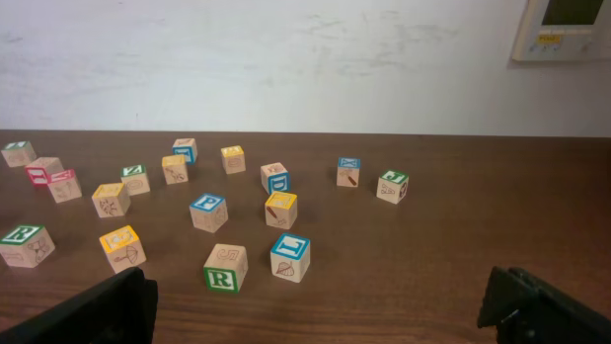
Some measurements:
I'm trying to figure out if the blue-topped block at x=290, y=255 or the point at x=568, y=201 is closer to the camera. Which? the blue-topped block at x=290, y=255
How far apart, point to point, are the point at x=568, y=201 and the blue-topped block at x=290, y=255? A rough figure will do. approximately 16 inches
More than 10 inches between the camera and the point at x=152, y=263? yes
checking depth order, the point at x=499, y=209 or the point at x=84, y=153 nearer the camera? the point at x=499, y=209
